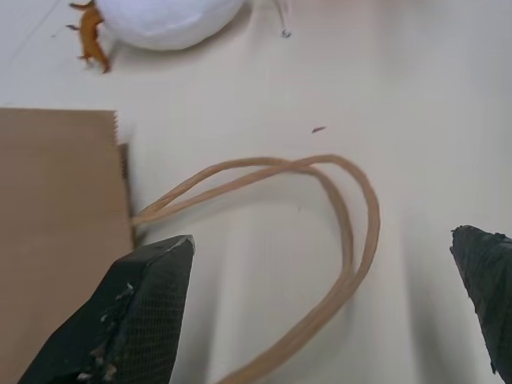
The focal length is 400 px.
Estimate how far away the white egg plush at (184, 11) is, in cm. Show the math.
Physical size ≈ 7.9 cm
Endpoints: (99, 11), (237, 11)
Apparent size = 237 − 99 = 138 px
Distance = focal length × physical size ÷ apparent size = 400 × 7.9 ÷ 138 = 22.9 cm
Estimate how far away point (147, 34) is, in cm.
22.2
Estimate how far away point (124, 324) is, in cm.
6.3
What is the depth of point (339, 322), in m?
0.14
